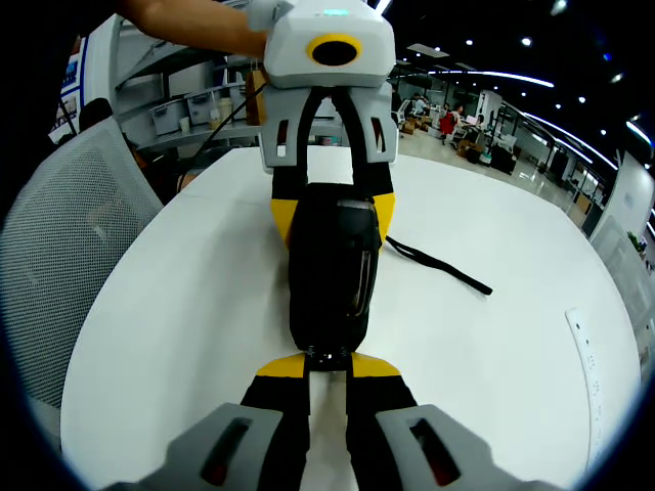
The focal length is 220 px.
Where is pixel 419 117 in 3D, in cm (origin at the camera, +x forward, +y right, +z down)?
(405.7, 207.5, -318.1)

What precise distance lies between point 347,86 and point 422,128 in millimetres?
5495

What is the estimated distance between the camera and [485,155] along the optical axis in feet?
10.744

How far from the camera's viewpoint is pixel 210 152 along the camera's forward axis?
1.329 meters

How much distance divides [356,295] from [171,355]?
141mm

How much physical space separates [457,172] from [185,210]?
555 mm

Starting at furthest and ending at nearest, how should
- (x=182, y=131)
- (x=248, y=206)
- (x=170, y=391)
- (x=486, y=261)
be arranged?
1. (x=182, y=131)
2. (x=248, y=206)
3. (x=486, y=261)
4. (x=170, y=391)

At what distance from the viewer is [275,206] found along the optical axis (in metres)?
0.136

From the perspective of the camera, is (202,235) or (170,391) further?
(202,235)

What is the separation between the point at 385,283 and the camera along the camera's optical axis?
178 mm

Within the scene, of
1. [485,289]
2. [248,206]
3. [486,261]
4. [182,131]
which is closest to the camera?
[485,289]

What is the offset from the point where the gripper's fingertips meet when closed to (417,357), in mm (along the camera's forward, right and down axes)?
(5, 56, 12)

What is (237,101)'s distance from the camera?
0.894 meters

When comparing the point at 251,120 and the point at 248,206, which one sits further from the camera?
the point at 251,120

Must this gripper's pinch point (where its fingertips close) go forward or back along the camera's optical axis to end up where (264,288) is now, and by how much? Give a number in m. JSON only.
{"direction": "forward", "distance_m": 0.041}

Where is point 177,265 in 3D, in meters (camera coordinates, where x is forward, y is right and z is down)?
(0.175, -0.151, 0.013)

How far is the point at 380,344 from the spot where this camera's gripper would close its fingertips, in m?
0.033

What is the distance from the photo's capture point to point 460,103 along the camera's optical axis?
387.9cm

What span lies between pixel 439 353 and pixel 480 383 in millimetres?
45

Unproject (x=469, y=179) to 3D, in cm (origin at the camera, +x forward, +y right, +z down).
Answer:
(40.7, 32.1, -16.9)

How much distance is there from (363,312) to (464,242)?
0.200 metres

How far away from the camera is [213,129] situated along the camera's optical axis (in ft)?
2.740

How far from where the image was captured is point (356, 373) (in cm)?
8.1

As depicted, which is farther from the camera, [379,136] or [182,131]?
[182,131]

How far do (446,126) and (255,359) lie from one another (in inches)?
212.89

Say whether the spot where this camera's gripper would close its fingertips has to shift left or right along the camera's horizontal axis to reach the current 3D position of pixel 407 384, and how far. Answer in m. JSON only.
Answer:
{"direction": "right", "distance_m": 0.046}

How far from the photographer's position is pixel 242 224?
0.226m
